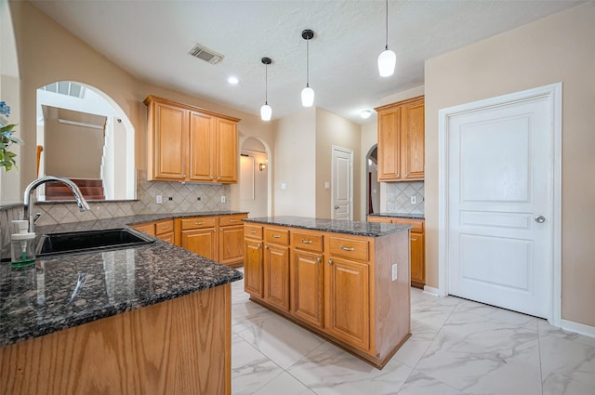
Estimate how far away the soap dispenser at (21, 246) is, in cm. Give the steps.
Edges: (22, 219), (22, 265)
Physical span: about 17.4 cm
Span in pixels = 265 - 219 = 46 px
Focal length: about 250 px
Distance = focal length * physical span / span in pixels = 250 * 17.4 / 46 = 94.6 cm
